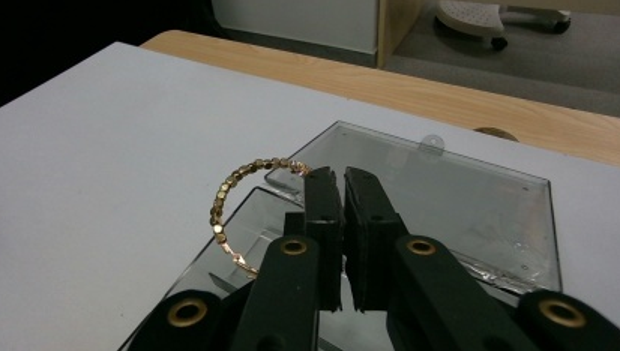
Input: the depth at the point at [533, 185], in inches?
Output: 9.8 inches
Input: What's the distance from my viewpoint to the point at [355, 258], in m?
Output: 0.081 metres
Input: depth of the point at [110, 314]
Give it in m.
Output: 0.220 metres
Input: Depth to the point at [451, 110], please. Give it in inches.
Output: 14.1 inches
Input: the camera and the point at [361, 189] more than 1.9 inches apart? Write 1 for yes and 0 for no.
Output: 1
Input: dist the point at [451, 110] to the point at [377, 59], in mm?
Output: 1194 millimetres
